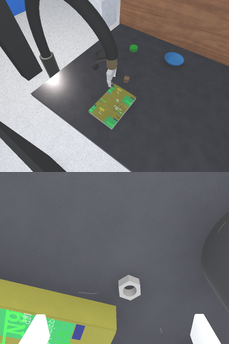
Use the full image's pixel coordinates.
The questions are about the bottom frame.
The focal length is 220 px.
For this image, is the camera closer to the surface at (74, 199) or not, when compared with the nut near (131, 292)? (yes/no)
yes
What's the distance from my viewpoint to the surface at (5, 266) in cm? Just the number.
13.0
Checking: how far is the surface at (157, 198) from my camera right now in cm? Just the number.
11.1
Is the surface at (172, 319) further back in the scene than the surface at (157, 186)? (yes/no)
yes
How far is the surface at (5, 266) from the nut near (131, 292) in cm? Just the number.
7.5
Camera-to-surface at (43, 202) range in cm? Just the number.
11.2
